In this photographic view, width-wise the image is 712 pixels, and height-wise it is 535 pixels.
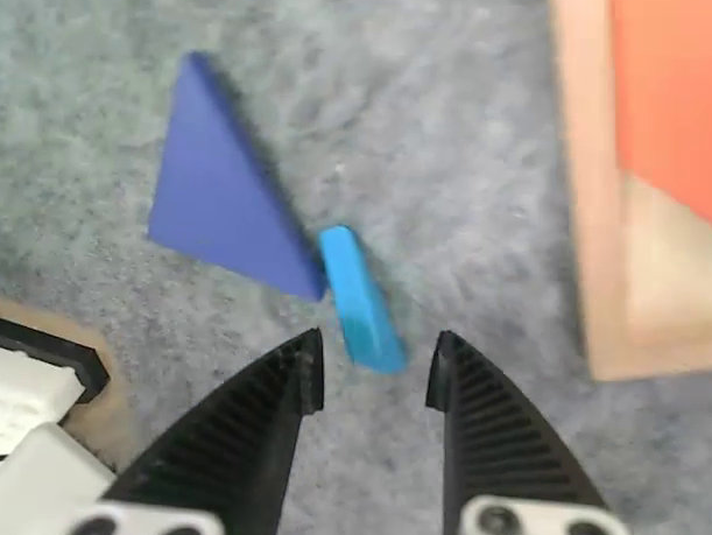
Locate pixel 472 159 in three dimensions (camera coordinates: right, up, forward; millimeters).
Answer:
(29, 27, 130)

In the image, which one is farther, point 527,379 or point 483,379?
point 527,379

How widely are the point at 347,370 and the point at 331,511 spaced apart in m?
0.07

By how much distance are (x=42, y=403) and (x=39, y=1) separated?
0.377 feet

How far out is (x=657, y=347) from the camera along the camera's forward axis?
15.3cm

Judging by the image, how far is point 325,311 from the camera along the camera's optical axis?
0.507ft

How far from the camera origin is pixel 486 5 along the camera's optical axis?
0.365 ft

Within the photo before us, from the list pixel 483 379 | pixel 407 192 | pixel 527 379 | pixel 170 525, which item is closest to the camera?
pixel 170 525

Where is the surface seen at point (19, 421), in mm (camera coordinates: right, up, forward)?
(-107, -49, 168)

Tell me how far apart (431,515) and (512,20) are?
0.17 meters

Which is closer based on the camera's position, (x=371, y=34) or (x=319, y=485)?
(x=371, y=34)

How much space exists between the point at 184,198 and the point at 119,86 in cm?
3.0

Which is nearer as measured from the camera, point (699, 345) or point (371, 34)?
point (371, 34)

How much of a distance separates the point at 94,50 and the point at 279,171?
0.05m

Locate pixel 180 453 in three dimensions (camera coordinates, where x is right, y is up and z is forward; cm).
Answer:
(-2.8, -3.0, 8.6)

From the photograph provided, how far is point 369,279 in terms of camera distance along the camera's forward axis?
0.14 meters

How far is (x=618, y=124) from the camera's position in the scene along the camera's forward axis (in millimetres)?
121

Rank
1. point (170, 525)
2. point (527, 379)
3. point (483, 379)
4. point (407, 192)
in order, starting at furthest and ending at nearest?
point (527, 379), point (407, 192), point (483, 379), point (170, 525)

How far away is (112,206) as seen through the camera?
0.14m

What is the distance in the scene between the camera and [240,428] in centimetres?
9.4

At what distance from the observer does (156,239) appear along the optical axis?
138mm

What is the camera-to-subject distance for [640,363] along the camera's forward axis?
15.5 cm

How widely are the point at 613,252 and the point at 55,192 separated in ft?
0.48
